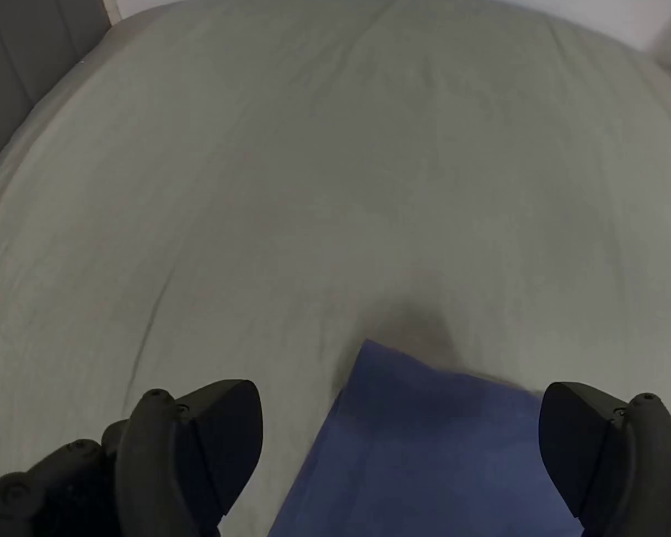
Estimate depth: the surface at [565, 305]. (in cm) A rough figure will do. 15cm or so.
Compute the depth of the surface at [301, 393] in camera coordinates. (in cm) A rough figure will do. About 14cm.
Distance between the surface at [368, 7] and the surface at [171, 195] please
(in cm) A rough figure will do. Estimated: 39cm.
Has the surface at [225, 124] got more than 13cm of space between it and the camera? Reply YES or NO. YES.
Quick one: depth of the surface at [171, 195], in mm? I'd say 202mm.
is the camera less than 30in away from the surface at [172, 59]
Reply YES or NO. YES.
